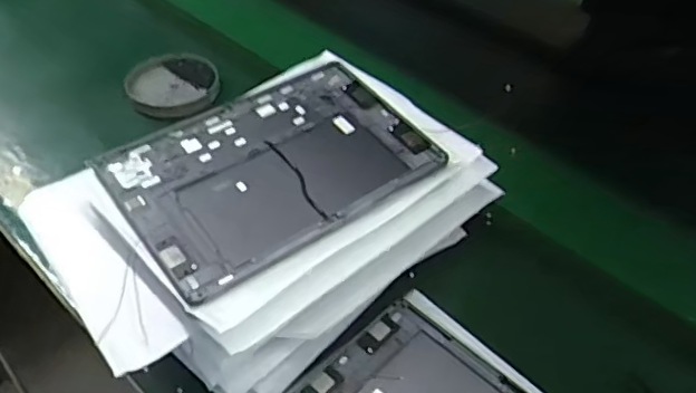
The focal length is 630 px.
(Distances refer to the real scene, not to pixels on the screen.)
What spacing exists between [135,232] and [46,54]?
1.762 ft

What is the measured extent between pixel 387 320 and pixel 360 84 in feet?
0.75

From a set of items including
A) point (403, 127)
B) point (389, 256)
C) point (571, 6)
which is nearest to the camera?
point (389, 256)

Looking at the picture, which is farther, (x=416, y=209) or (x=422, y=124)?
(x=422, y=124)

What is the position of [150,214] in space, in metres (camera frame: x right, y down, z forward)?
(-0.155, 0.014, 0.497)

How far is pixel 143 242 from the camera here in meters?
0.47

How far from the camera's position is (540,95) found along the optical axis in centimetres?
103.2

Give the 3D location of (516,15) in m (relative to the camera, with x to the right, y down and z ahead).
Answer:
(0.305, -0.328, 1.147)

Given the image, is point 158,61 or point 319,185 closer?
point 319,185

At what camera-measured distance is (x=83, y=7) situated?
955mm

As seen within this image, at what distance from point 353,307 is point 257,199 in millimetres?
120

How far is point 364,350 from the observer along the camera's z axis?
558 mm

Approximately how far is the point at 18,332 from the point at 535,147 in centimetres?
103.3

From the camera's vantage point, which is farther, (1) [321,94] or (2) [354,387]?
(1) [321,94]

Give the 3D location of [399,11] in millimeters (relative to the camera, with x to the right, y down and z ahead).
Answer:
(114, -404, 1389)

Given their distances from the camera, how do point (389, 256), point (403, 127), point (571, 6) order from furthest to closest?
point (571, 6), point (403, 127), point (389, 256)

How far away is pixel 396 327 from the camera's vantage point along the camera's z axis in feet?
1.89

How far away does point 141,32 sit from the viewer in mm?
906

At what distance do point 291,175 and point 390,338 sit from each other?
0.17 metres

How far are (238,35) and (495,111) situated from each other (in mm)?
455

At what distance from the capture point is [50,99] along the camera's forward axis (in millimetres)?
820

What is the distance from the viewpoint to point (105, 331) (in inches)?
17.19

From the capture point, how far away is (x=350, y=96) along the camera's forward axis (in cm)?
61.2
